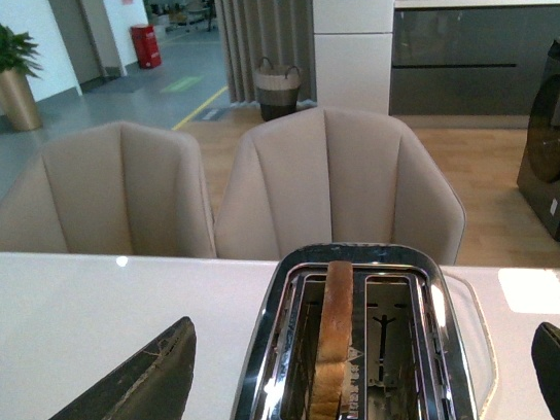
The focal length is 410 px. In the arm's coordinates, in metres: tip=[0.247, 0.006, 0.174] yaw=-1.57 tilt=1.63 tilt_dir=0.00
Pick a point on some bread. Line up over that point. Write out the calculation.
Bread: at (331, 336)
Spot straight below the gripper: below the picture
Gap right in the picture: about -0.010 m
Gap up in the picture: about 0.122 m
Picture right, in the arm's axes = (cos(yaw), sin(yaw)) = (cos(-1.57), sin(-1.57)) = (0.001, -1.000)
Picture up, in the arm's axes = (-sin(yaw), cos(yaw)) = (1.000, 0.001)
Move = gap right * picture right + gap up * picture up = -0.010 * (0.001, -1.000) + 0.122 * (1.000, 0.001) = (0.122, 0.010) m
Target = tip + move = (0.247, 0.006) + (0.122, 0.010) = (0.369, 0.016) m
Length of the move = sqrt(0.122^2 + 0.010^2) = 0.122 m
Lined up already (within 0.02 m)? 0.122 >= 0.02, so no
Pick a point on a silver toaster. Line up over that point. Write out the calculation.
Silver toaster: at (355, 362)
Spot straight below the gripper: below the picture
Gap right in the picture: about 0.005 m
Gap up in the picture: about 0.132 m
Picture right, in the arm's axes = (cos(yaw), sin(yaw)) = (cos(-1.57), sin(-1.57)) = (0.001, -1.000)
Picture up, in the arm's axes = (-sin(yaw), cos(yaw)) = (1.000, 0.001)
Move = gap right * picture right + gap up * picture up = 0.005 * (0.001, -1.000) + 0.132 * (1.000, 0.001) = (0.132, -0.005) m
Target = tip + move = (0.247, 0.006) + (0.132, -0.005) = (0.379, 0.001) m
Length of the move = sqrt(0.132^2 + (-0.005)^2) = 0.132 m
Lined up already (within 0.02 m)? 0.132 >= 0.02, so no
